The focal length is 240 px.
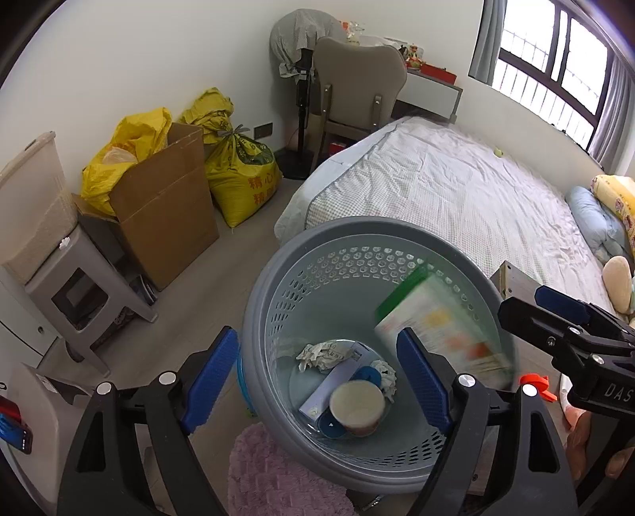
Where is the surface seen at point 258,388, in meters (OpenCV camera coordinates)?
(-0.037, 0.077, 0.137)

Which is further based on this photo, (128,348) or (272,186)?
(272,186)

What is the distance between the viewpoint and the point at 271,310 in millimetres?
201

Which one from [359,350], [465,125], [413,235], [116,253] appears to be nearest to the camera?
[413,235]

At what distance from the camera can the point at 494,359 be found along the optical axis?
0.186m

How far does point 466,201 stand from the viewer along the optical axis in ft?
1.817

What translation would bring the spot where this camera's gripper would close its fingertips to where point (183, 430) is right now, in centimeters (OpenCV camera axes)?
(-4.0, 1.4, -7.9)

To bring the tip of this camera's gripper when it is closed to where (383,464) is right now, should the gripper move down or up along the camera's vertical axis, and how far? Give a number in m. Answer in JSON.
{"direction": "down", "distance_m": 0.132}

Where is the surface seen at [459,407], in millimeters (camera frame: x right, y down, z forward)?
(47, 47, 61)

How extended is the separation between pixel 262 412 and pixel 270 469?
0.196 metres

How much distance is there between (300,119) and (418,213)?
1133 millimetres

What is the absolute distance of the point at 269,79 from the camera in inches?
43.10

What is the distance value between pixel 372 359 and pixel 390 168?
18.88 inches

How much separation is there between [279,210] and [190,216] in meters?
0.518

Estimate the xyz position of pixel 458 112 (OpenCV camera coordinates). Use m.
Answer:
(0.950, -1.037, 1.201)

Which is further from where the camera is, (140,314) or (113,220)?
(140,314)

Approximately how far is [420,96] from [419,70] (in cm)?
30.0

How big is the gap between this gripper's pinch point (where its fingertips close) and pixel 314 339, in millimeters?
235

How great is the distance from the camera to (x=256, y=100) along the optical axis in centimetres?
113.1

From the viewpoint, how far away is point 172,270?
2.888 ft

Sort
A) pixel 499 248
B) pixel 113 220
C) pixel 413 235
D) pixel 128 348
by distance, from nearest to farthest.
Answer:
pixel 413 235 < pixel 499 248 < pixel 113 220 < pixel 128 348

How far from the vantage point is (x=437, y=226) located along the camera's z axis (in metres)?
0.460

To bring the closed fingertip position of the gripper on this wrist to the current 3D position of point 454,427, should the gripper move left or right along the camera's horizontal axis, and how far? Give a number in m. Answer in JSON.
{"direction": "right", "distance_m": 0.042}

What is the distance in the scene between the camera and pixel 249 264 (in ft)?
3.359

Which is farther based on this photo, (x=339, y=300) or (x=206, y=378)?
(x=339, y=300)

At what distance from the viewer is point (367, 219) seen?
253 mm

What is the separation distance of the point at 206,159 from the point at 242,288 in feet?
2.199
